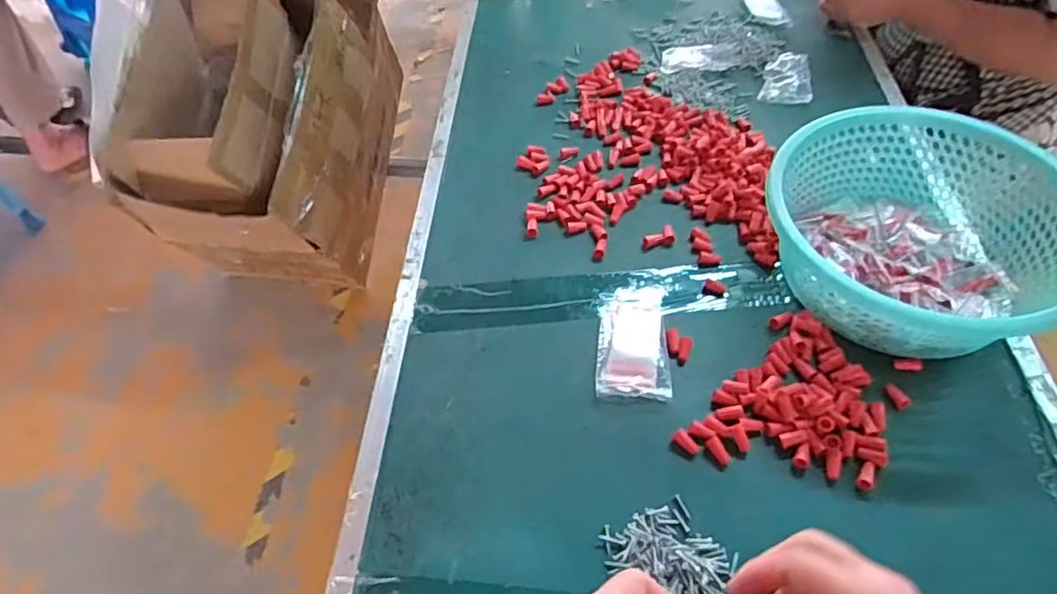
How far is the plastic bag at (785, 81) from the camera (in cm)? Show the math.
Endpoints: (757, 96), (813, 96)
True size ≈ 7.5 cm
Apparent size = 813 - 757 = 56 px
Focal length ≈ 640 px
Distance = focal length * true size / apparent size = 640 * 7.5 / 56 = 85.7 cm
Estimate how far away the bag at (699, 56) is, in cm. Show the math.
Endpoints: (660, 61), (737, 56)
True size ≈ 10.8 cm
Apparent size = sqrt((737 - 660)^2 + (61 - 56)^2) = 77 px
Distance = focal length * true size / apparent size = 640 * 10.8 / 77 = 89.8 cm
